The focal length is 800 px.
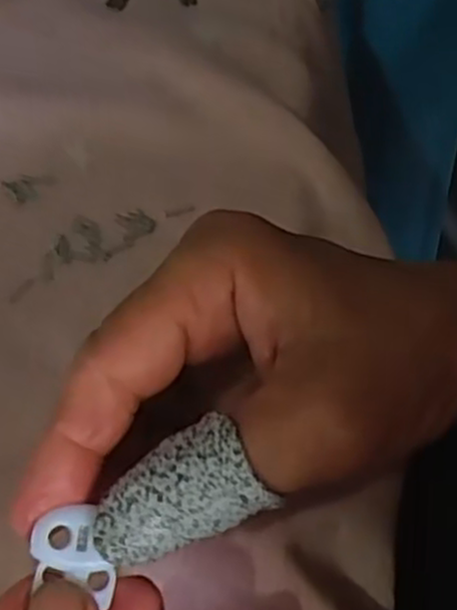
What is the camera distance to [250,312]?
197 mm

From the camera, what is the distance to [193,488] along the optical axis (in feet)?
0.594

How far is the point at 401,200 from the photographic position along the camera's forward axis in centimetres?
50.3

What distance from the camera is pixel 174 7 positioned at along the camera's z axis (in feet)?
1.283

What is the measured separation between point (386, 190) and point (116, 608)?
1.181 feet

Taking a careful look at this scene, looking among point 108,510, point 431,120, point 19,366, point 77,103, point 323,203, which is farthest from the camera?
point 431,120

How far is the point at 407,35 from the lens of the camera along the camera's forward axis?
1.462 ft

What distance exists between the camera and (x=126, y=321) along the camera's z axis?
19.7 cm

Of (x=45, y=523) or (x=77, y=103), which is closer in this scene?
(x=45, y=523)

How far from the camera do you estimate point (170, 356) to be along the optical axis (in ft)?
0.649

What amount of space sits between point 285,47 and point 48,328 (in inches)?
6.68

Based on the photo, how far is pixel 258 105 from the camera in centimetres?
33.3

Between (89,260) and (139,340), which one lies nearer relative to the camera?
(139,340)

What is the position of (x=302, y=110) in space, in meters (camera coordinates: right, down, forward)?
(0.032, -0.084, 0.342)

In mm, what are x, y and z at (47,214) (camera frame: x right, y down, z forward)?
(-72, -37, 328)

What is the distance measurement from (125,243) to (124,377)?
0.425ft

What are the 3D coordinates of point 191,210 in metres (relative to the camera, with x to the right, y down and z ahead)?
(-0.014, -0.038, 0.320)

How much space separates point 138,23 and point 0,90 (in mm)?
71

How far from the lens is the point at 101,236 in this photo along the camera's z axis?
0.318 metres

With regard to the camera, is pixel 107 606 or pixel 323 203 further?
pixel 323 203

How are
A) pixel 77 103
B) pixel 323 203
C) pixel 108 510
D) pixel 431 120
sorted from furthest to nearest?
pixel 431 120
pixel 77 103
pixel 323 203
pixel 108 510

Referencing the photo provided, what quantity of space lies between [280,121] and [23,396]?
0.489 feet

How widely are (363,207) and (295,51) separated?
8.9cm
